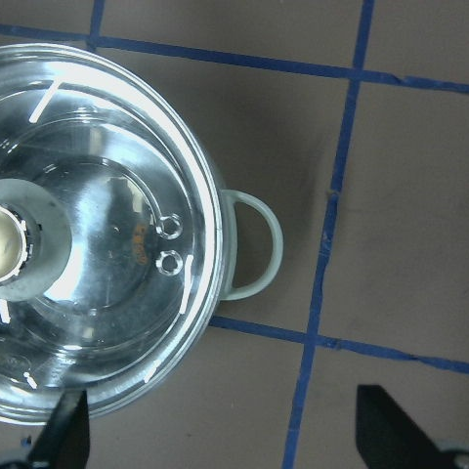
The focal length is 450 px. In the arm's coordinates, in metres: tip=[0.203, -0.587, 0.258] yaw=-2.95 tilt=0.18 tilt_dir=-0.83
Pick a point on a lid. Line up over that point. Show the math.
Lid: pixel (48, 238)
Where the gripper would land: (227, 309)
Error right in the image ≈ -0.096 m
Error up in the image ≈ 0.061 m
Image right, in the arm's axes = (cos(yaw), sin(yaw)) = (cos(-2.95), sin(-2.95)) = (-0.982, -0.190)
Image up, in the arm's axes = (-sin(yaw), cos(yaw)) = (0.190, -0.982)
Move = error right × image right + error up × image up = -0.096 × (-0.982, -0.190) + 0.061 × (0.190, -0.982) = (0.106, -0.042) m
New position = tip + move = (0.203, -0.587) + (0.106, -0.042) = (0.309, -0.629) m
Distance to move = √(0.106² + (-0.042)²) = 0.114 m
Already lined up (within 0.02 m)? 0.114 ≥ 0.02, so no
